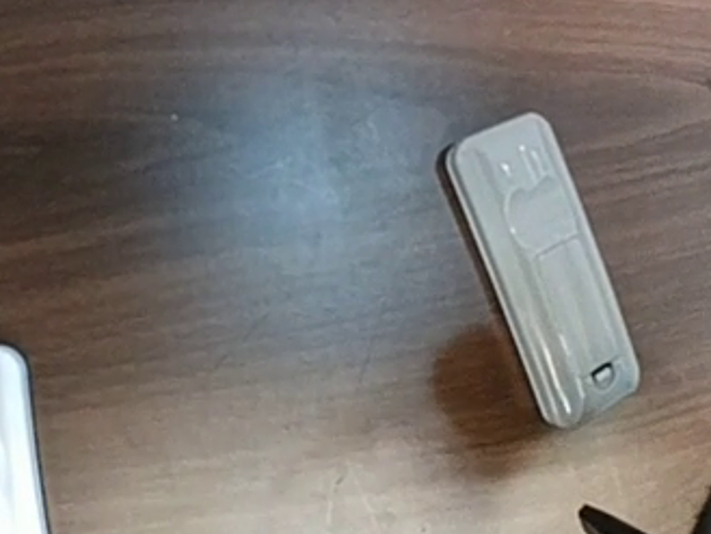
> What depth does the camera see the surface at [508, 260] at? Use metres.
0.290m
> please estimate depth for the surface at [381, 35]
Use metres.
0.298m
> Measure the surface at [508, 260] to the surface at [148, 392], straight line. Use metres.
0.152m
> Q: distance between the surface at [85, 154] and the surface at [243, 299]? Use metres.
0.083m
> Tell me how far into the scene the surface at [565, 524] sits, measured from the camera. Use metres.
0.315m
